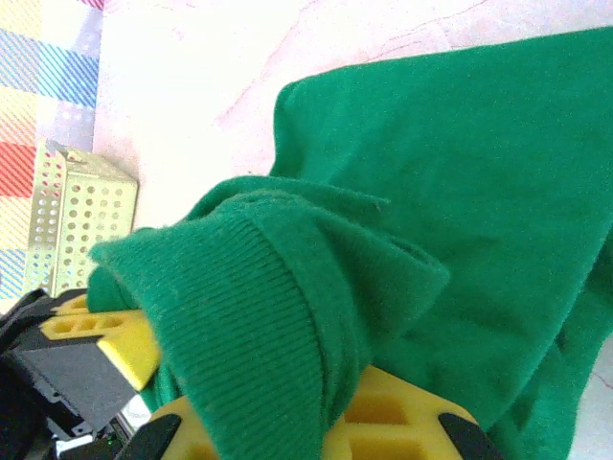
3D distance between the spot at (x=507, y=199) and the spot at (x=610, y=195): 3 centimetres
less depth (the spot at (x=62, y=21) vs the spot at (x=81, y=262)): the spot at (x=81, y=262)
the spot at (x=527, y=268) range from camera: 13 centimetres
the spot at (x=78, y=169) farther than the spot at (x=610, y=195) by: 30 centimetres
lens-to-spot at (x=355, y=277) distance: 7 centimetres
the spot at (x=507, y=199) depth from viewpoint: 13 centimetres
